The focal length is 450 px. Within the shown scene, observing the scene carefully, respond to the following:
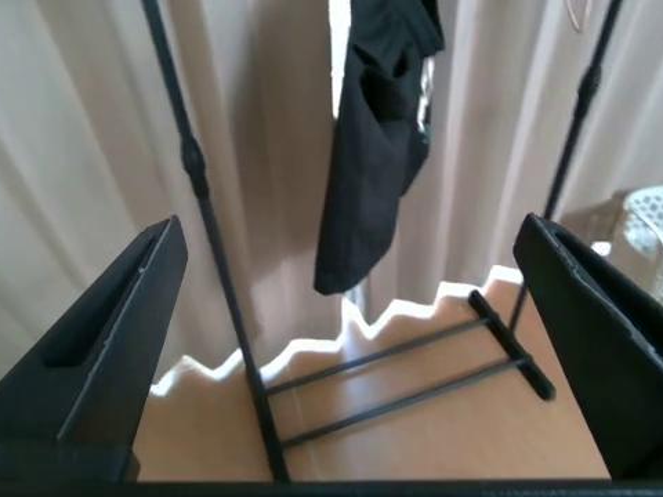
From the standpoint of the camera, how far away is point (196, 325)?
1227 mm

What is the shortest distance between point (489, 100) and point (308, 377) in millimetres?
878

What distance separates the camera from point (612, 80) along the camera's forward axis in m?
1.098

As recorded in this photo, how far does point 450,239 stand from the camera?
1.384 m

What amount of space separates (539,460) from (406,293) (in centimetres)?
56.7

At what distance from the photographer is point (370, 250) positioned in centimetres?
72.3

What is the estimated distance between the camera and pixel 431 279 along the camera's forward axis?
4.507 feet

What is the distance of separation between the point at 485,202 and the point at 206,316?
2.702 feet

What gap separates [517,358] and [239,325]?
2.728ft

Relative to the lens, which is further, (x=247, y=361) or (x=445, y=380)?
(x=445, y=380)

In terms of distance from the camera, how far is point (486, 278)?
1478 millimetres

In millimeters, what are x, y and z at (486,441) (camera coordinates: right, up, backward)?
(395, -490, -1154)

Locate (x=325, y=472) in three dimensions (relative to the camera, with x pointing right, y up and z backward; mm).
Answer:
(-16, -555, -1114)

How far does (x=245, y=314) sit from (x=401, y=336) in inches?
20.33

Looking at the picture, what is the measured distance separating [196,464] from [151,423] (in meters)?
0.193

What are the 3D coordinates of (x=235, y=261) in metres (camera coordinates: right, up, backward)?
(-0.224, -0.030, -1.050)

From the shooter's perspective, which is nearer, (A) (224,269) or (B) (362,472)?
(A) (224,269)

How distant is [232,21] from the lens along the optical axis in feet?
2.424

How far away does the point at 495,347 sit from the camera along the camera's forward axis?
1364mm

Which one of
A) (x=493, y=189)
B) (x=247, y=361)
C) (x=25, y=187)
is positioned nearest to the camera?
(x=25, y=187)

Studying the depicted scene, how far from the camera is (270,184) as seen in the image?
3.261 ft

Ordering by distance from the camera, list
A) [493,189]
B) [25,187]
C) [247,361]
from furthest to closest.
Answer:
[493,189]
[247,361]
[25,187]

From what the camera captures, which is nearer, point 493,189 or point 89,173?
point 89,173
